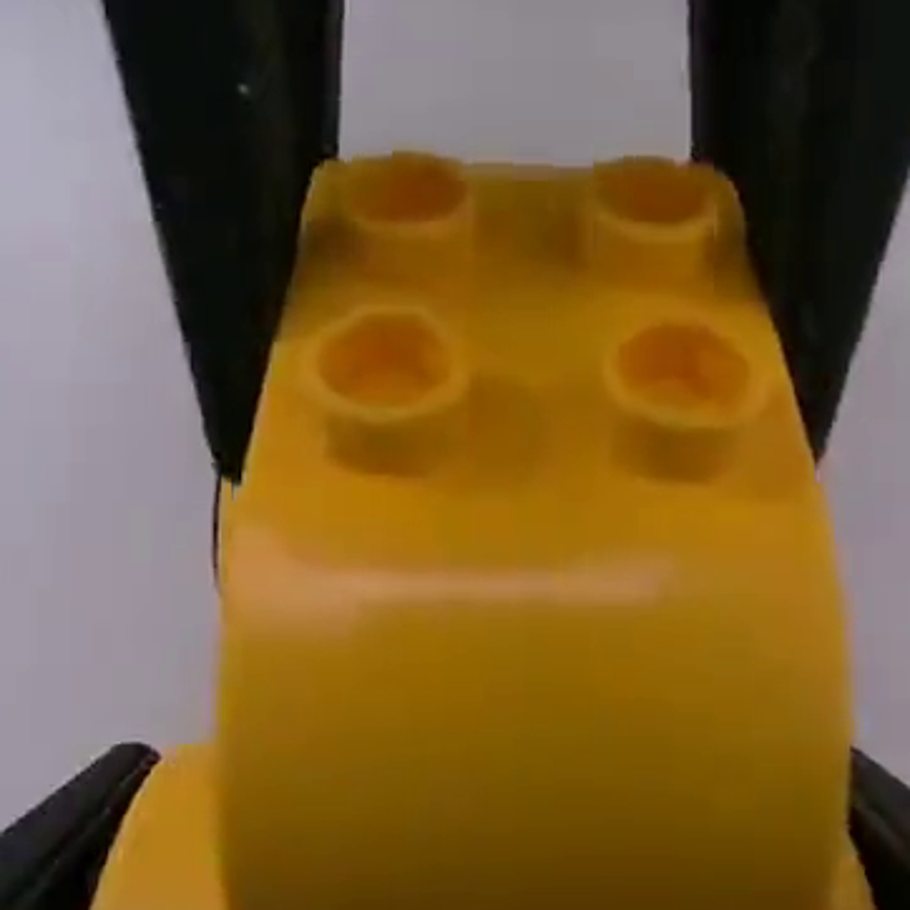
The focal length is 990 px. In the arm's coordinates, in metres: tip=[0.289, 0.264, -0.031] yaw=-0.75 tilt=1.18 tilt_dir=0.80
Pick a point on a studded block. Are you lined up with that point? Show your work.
Studded block: at (524, 700)
Spot straight below the gripper: (482, 795)
Error right in the image ≈ 0.001 m
Error up in the image ≈ -0.011 m, after correcting for the viewing angle (in raw pixels, the point is above the landing spot)
Image right, in the arm's axes = (cos(yaw), sin(yaw)) = (cos(-0.75), sin(-0.75)) = (0.732, -0.682)
Image up, in the arm's axes = (-sin(yaw), cos(yaw)) = (0.682, 0.732)
Move = error right · image right + error up · image up = 0.001 · (0.732, -0.682) + (-0.011) · (0.682, 0.732) = (-0.007, -0.009) m
New position = tip + move = (0.289, 0.264) + (-0.007, -0.009) = (0.282, 0.255) m
Length of the move = √((-0.007)² + (-0.009)²) = 0.011 m
Lined up (within 0.02 m)? 0.011 < 0.02, so yes
